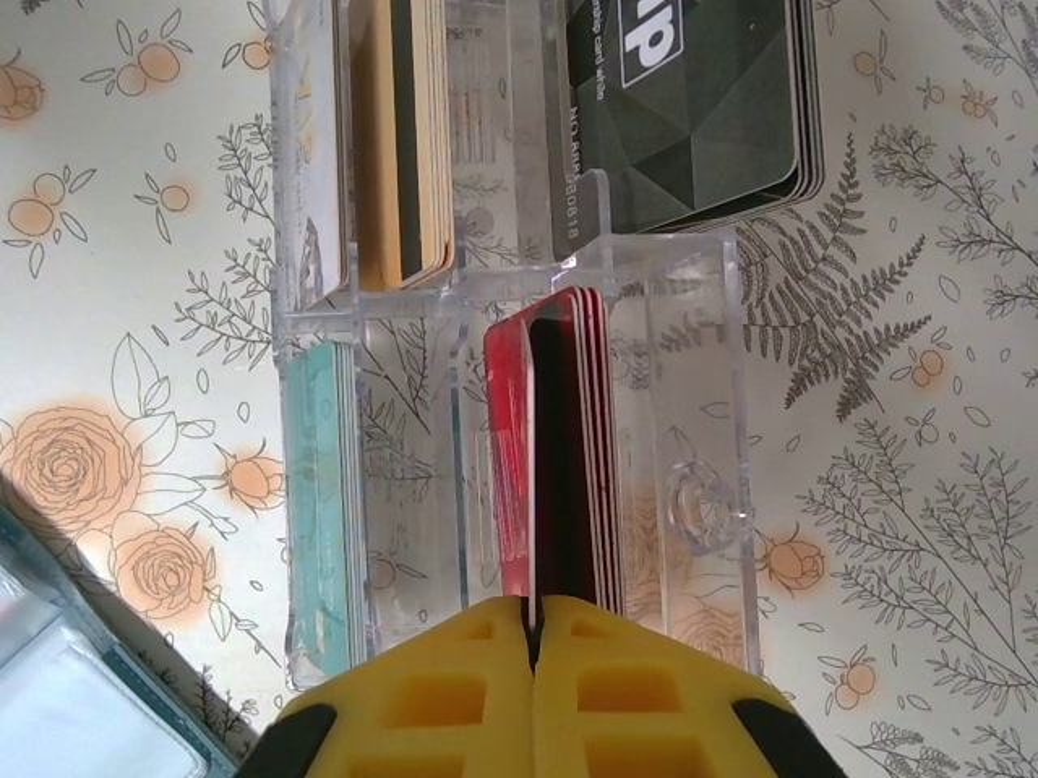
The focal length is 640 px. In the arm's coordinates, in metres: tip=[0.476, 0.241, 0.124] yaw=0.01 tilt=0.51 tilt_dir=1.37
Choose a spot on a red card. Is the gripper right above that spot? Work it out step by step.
Red card: at (511, 470)
Going straight down, the gripper lands at: (488, 524)
Gap right in the image ≈ -0.003 m
Gap up in the image ≈ 0.024 m
Image right, in the arm's axes = (cos(yaw), sin(yaw)) = (cos(0.01), sin(0.01)) = (1.000, 0.010)
Image up, in the arm's axes = (-sin(yaw), cos(yaw)) = (-0.010, 1.000)
Move = gap right · image right + gap up · image up = -0.003 · (1.000, 0.010) + 0.024 · (-0.010, 1.000) = (-0.003, 0.024) m
Target = tip + move = (0.476, 0.241) + (-0.003, 0.024) = (0.473, 0.265) m
Length of the move = √((-0.003)² + 0.024²) = 0.024 m
Lined up (within 0.02 m)? 0.024 ≥ 0.02, so no
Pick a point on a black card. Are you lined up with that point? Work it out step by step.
Black card: at (690, 98)
Going straight down, the gripper lands at: (488, 524)
Gap right in the image ≈ 0.029 m
Gap up in the image ≈ 0.084 m
Image right, in the arm's axes = (cos(yaw), sin(yaw)) = (cos(0.01), sin(0.01)) = (1.000, 0.010)
Image up, in the arm's axes = (-sin(yaw), cos(yaw)) = (-0.010, 1.000)
Move = gap right · image right + gap up · image up = 0.029 · (1.000, 0.010) + 0.084 · (-0.010, 1.000) = (0.028, 0.084) m
Target = tip + move = (0.476, 0.241) + (0.028, 0.084) = (0.504, 0.325) m
Length of the move = √(0.028² + 0.084²) = 0.089 m
Lined up (within 0.02 m)? 0.089 ≥ 0.02, so no
